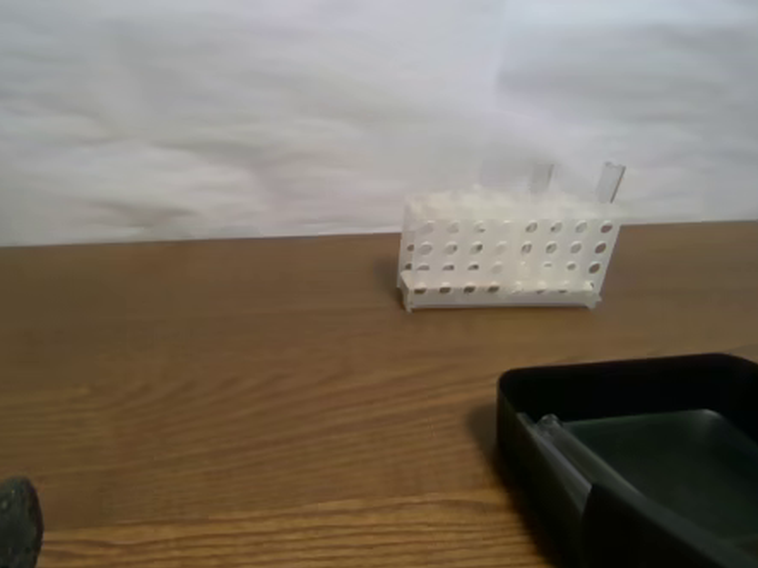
To grasp the black tray at (688,428), the jaws have to slide right.
The along-axis distance from the fingertips to the black tray at (688,428) works out to 237 mm.
